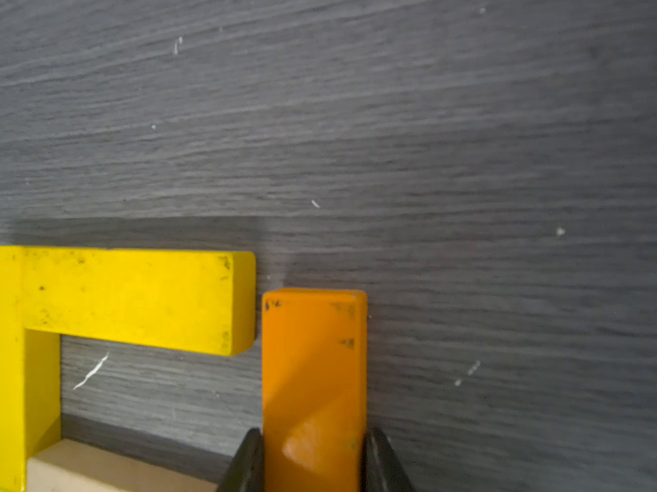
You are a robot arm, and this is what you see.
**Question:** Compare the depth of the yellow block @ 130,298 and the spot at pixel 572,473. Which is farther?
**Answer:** Farther: the yellow block @ 130,298

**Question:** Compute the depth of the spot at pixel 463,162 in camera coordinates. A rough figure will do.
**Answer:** Its depth is about 9 cm.

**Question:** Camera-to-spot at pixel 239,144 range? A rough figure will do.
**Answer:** Roughly 11 cm.

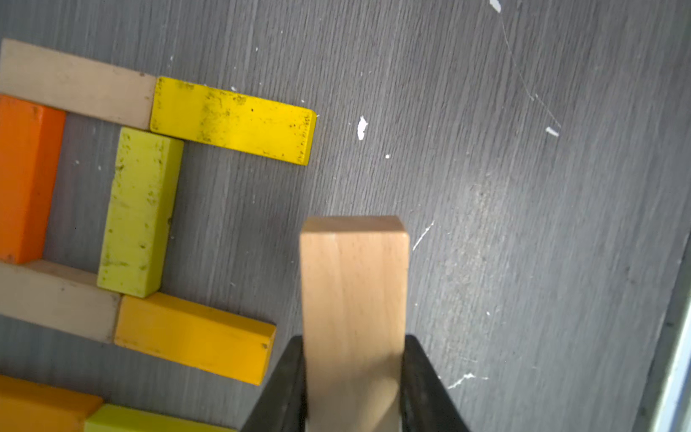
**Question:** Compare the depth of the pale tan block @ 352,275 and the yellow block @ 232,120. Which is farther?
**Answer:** Farther: the yellow block

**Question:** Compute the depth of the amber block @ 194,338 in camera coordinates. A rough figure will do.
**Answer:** Its depth is about 17 cm.

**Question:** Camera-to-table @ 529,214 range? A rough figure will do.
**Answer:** Roughly 17 cm.

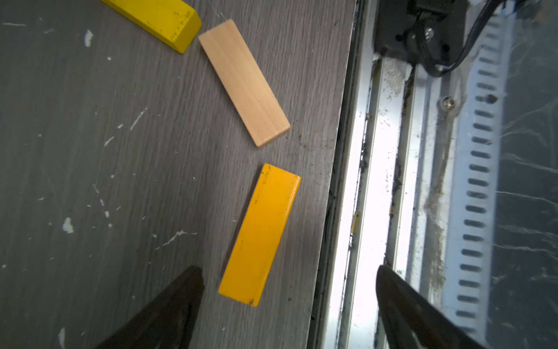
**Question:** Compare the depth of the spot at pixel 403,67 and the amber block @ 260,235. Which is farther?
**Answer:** Farther: the spot at pixel 403,67

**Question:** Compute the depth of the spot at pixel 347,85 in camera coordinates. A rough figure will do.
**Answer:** Its depth is about 17 cm.

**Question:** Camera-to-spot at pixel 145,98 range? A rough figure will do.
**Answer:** Roughly 15 cm.

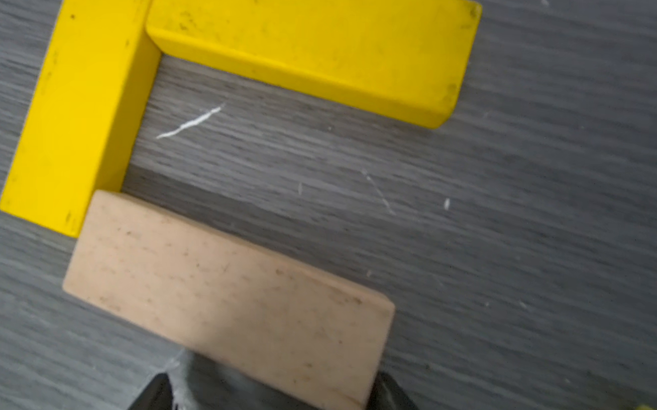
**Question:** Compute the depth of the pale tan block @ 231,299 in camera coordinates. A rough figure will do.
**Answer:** Its depth is about 9 cm.

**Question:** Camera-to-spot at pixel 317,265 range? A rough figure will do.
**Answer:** Roughly 10 cm.

